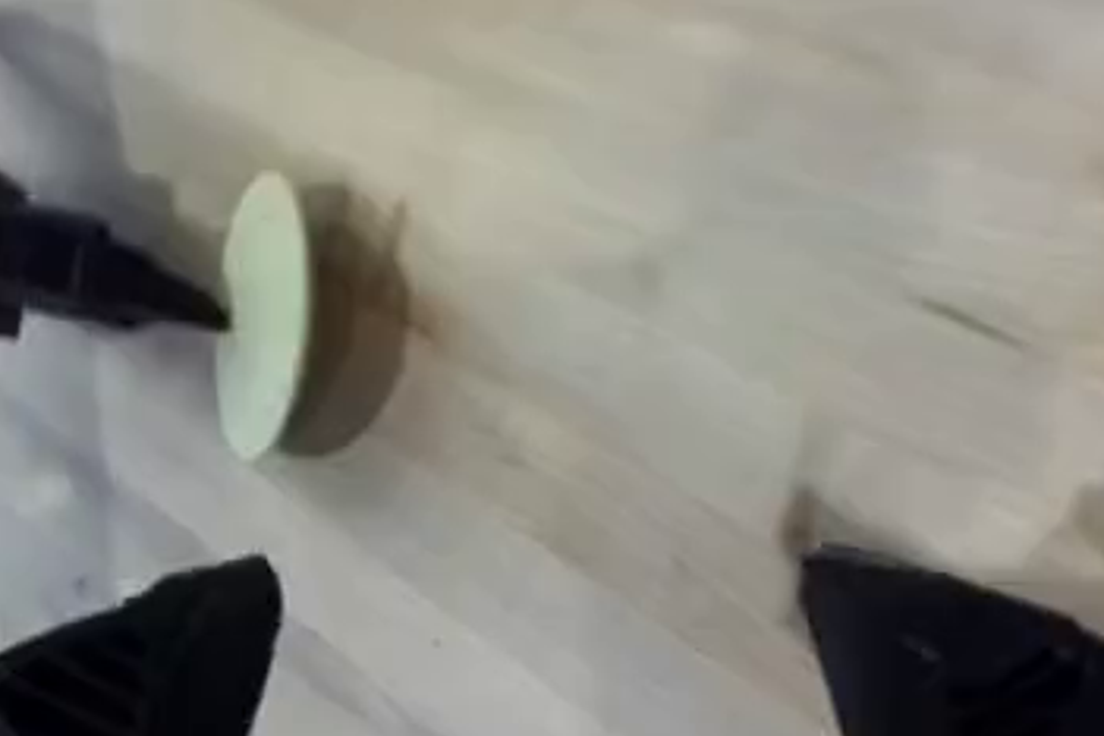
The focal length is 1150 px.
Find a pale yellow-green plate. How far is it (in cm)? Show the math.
Position in the image: (262, 347)
Edges: (264, 174), (264, 454)
Size in pixels = 454 - 174 = 280 px
Physical size: about 11.6 cm
Distance from the camera = focal length * physical size / size in pixels = 1150 * 11.6 / 280 = 47.6 cm
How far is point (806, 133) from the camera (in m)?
0.37
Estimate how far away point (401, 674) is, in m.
0.47
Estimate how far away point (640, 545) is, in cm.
40.5
